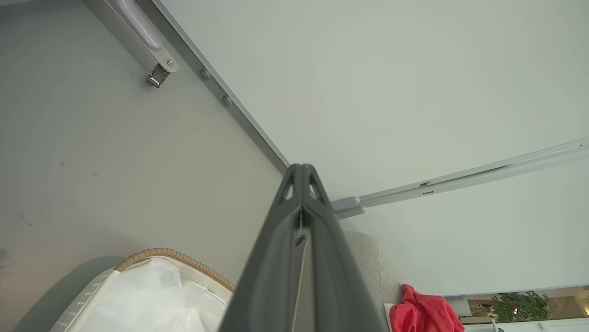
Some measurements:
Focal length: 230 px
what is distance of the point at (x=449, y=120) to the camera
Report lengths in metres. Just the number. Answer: 0.667
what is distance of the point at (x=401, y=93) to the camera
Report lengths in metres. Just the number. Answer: 0.641
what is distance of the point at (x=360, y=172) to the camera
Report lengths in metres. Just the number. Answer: 0.860
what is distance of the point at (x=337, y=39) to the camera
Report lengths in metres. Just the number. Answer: 0.578
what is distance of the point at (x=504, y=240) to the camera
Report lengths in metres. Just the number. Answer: 0.966
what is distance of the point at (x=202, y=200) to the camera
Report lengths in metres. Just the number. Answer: 0.615
